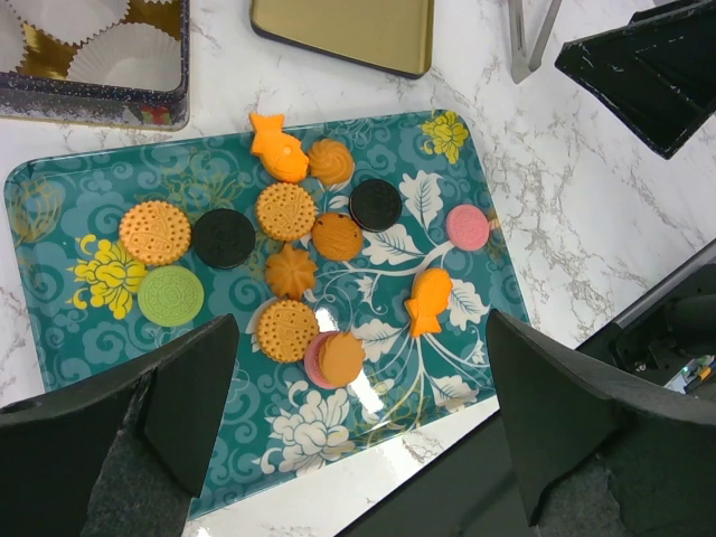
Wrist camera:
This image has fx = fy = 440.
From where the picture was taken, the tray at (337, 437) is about 34.3 cm away.
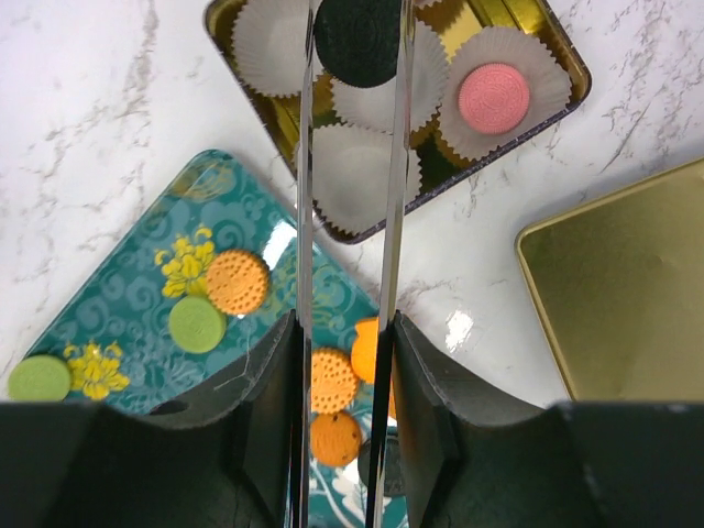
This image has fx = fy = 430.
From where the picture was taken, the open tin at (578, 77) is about 23.5 cm away.
